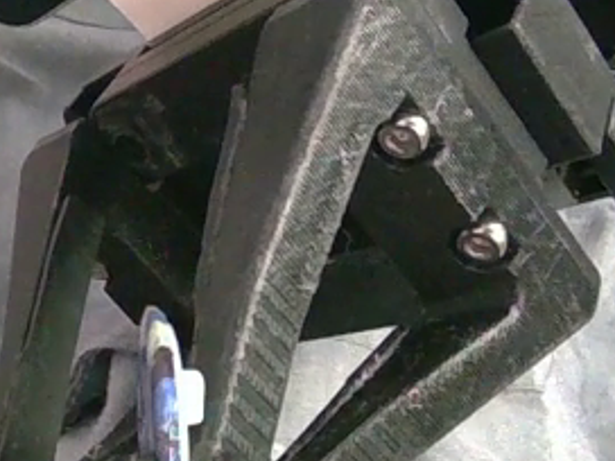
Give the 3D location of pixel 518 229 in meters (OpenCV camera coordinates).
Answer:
(0.030, 0.000, 0.134)

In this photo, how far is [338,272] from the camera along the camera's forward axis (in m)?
0.166

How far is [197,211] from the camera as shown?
0.174 m

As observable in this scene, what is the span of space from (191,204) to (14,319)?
1.74 inches

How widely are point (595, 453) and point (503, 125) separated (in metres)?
0.181

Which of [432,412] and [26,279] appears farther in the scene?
[26,279]

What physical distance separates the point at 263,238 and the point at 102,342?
0.409 feet

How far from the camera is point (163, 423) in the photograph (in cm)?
9.2

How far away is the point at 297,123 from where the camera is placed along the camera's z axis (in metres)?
0.114

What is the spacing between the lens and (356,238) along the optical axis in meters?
0.157

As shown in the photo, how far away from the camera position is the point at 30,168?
0.168 meters

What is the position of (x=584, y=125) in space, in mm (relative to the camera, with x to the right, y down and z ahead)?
(40, -16, 139)

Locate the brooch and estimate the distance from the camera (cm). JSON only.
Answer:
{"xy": [168, 403], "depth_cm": 9.4}

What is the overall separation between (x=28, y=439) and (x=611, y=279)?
0.811ft

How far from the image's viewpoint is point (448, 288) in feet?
0.461

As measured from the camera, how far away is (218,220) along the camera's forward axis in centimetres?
11.7
